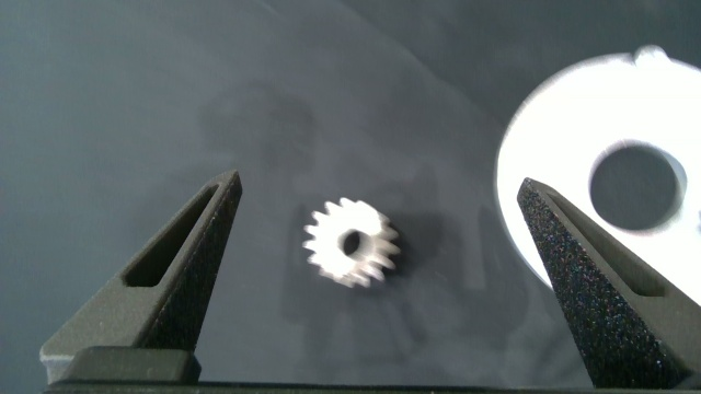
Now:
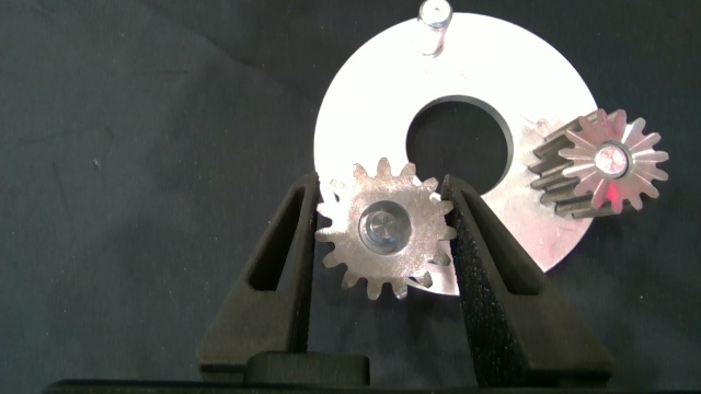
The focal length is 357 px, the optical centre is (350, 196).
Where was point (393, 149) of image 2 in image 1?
[575, 182]
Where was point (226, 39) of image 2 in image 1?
[427, 54]
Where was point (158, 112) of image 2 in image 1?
[358, 111]
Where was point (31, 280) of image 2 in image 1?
[235, 239]
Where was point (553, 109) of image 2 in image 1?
out of view
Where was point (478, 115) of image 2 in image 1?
[656, 162]
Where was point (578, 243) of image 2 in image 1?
out of view
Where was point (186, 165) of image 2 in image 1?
[379, 163]
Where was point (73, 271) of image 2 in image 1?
[271, 239]
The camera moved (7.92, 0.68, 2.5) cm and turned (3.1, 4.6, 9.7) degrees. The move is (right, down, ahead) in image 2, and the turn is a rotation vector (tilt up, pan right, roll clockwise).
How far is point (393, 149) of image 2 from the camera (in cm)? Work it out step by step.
Match in image 1: (575, 182)
Lens distortion: small
Without the rotation = (575, 182) rotated by (-3.1, -4.6, -9.7) degrees = (533, 168)
Disparity in x = 533 − 393 = 140 px
Pixels from centre = 533 − 350 = 183 px
Depth = (focal length × move right − pixels from centre × move ahead) / disparity = (357 × 7.92 − 183 × 2.5) / 140 = (2827.44 − 457.5) / 140 = 2369.94 / 140 = 16.9 cm
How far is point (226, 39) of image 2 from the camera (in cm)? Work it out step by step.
Match in image 1: (427, 54)
Lens distortion: small
Without the rotation = (427, 54) rotated by (-3.1, -4.6, -9.7) degrees = (374, 69)
Disparity in x = 374 − 226 = 148 px
Pixels from centre = 374 − 350 = 24 px
Depth = (focal length × move right − pixels from centre × move ahead) / disparity = (357 × 7.92 − 24 × 2.5) / 148 = (2827.44 − 60) / 148 = 2767.44 / 148 = 18.7 cm
